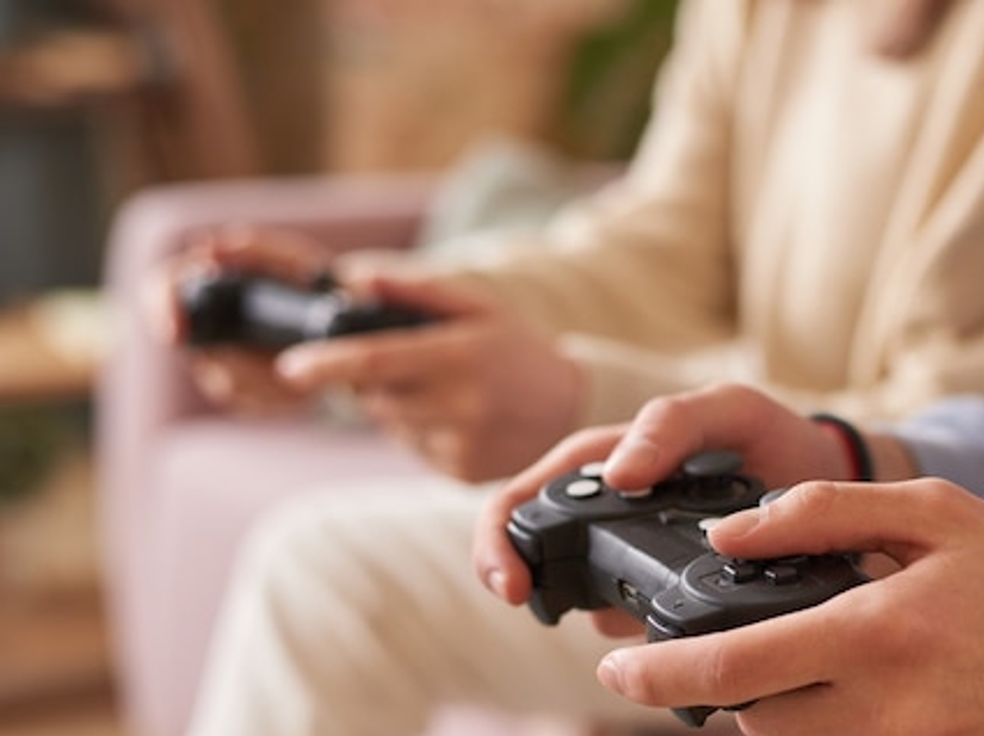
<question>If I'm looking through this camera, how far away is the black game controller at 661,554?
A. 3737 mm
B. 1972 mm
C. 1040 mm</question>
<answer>C</answer>
